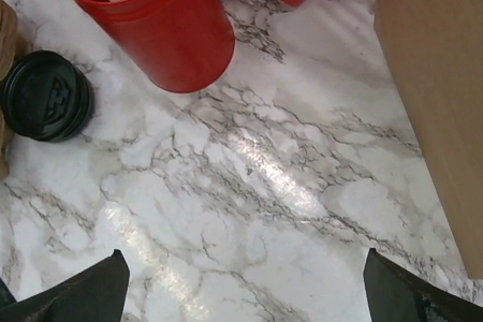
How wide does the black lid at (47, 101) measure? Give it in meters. 0.099 meters.
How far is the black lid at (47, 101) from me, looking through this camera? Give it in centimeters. 44.3 centimeters.
